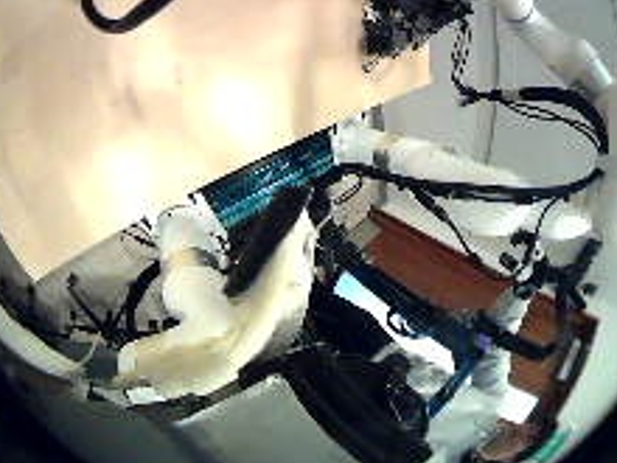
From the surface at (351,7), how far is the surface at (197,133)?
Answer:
16.6 inches.
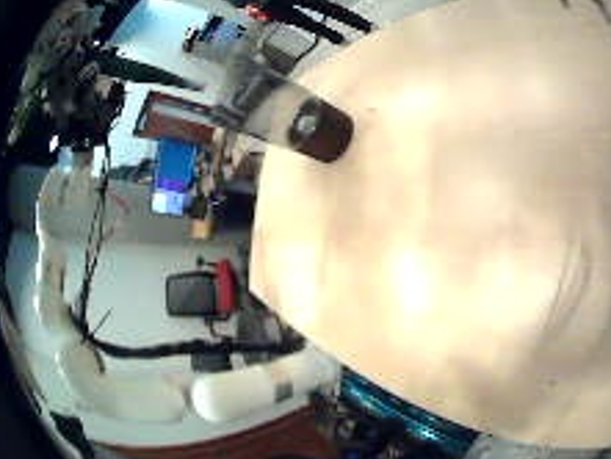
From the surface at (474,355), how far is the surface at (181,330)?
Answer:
91.2 inches.
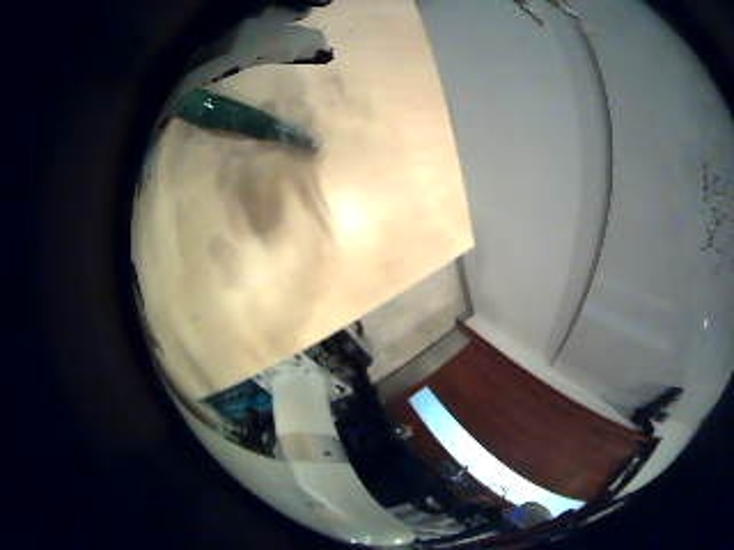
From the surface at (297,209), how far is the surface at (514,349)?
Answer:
57.2 inches.
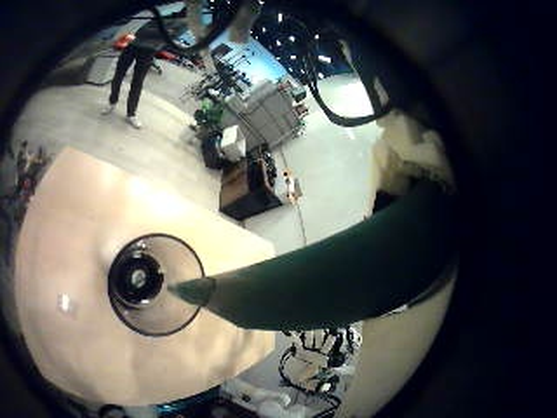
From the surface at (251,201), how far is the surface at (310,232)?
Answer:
28.9 inches.
